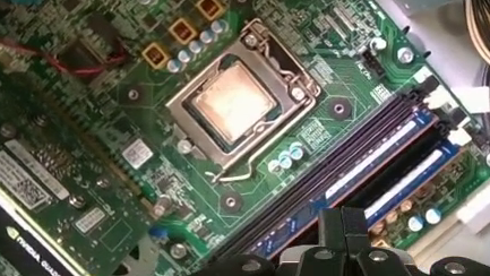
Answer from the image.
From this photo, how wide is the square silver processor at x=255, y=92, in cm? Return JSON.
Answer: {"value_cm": 6.7}
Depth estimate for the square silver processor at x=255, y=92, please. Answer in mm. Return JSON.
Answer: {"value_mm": 224}
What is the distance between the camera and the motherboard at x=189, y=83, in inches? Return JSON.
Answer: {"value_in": 8.9}
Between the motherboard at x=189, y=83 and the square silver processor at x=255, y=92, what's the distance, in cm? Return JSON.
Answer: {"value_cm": 3.4}
